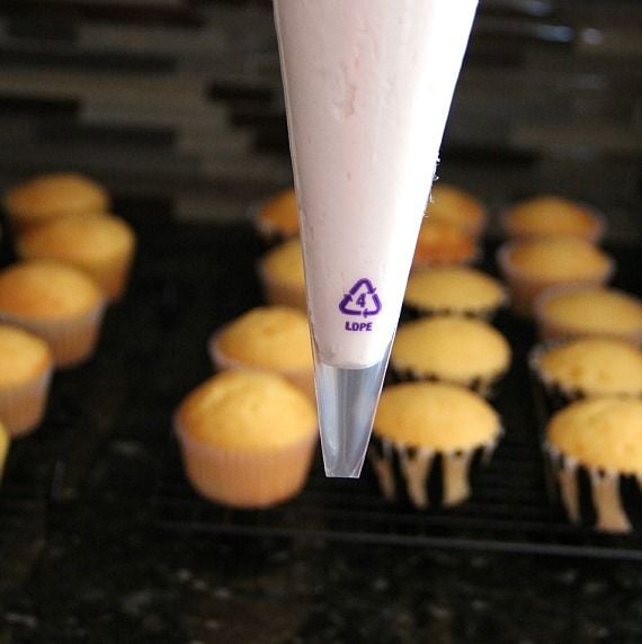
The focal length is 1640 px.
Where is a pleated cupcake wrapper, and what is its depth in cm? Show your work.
Location: (247, 471)
Endpoints: (185, 470), (308, 473)
Span in pixels = sqrt((308 - 185)^2 + (473 - 470)^2) = 123 px
Real span ≈ 5.9 cm
Depth = focal length * real span / span in pixels = 1640 * 5.9 / 123 = 78.7 cm
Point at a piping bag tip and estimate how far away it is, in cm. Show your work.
Location: (347, 413)
Endpoints: (339, 476), (353, 368)
Span in pixels = sqrt((353 - 339)^2 + (476 - 368)^2) = 109 px
Real span ≈ 3.6 cm
Depth = focal length * real span / span in pixels = 1640 * 3.6 / 109 = 54.2 cm
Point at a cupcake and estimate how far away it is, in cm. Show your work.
Location: (247, 438)
Endpoints: (183, 401), (308, 473)
Span in pixels = sqrt((308 - 183)^2 + (473 - 401)^2) = 144 px
Real span ≈ 7.1 cm
Depth = focal length * real span / span in pixels = 1640 * 7.1 / 144 = 80.9 cm
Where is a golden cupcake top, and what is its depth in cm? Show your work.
Location: (247, 411)
Endpoints: (178, 410), (315, 413)
Span in pixels = sqrt((315 - 178)^2 + (413 - 410)^2) = 137 px
Real span ≈ 6.8 cm
Depth = focal length * real span / span in pixels = 1640 * 6.8 / 137 = 81.4 cm
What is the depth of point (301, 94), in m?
0.496
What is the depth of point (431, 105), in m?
0.500
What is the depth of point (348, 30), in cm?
48.4
